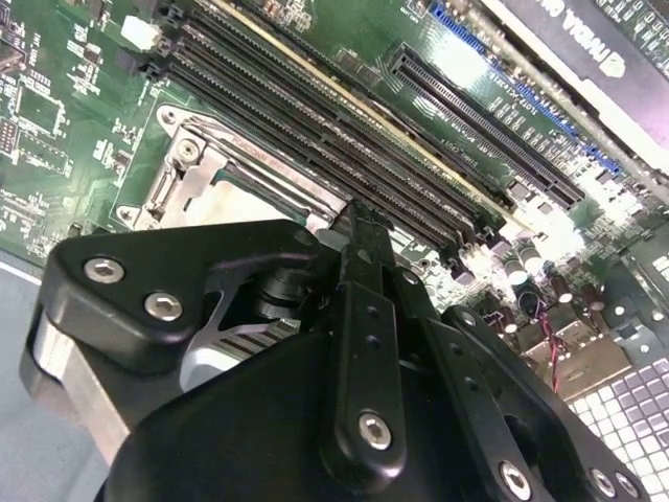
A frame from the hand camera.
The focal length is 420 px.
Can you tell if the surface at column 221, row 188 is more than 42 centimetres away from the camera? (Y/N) N
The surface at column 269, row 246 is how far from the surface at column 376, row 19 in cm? 8.7 centimetres
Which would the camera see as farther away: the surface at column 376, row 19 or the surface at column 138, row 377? The surface at column 376, row 19
